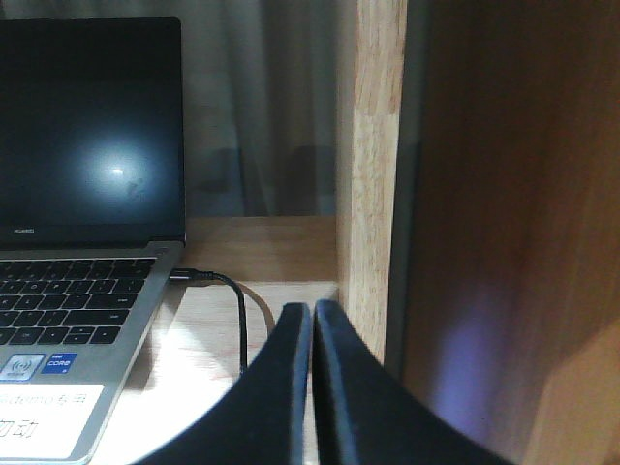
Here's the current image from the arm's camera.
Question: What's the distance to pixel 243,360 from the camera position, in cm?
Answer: I'd say 34.7 cm.

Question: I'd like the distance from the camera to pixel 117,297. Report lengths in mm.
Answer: Approximately 392 mm.

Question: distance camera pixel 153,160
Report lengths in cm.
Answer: Around 47.2 cm.

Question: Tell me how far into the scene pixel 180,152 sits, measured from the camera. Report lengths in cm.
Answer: Pixel 180,152 sits about 47.5 cm away.

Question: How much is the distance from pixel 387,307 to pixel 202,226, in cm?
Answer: About 30.8 cm apart.

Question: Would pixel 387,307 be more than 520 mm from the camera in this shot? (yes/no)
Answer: No

